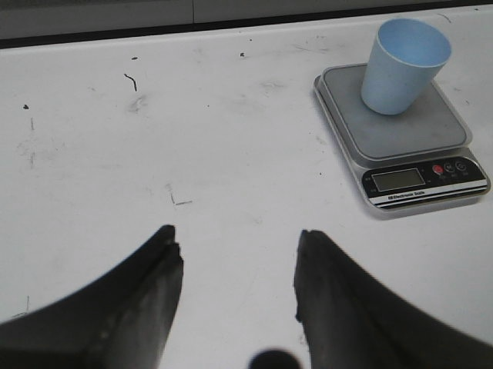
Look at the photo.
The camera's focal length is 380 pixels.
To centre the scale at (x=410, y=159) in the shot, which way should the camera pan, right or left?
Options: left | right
right
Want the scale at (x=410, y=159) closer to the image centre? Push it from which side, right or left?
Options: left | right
right
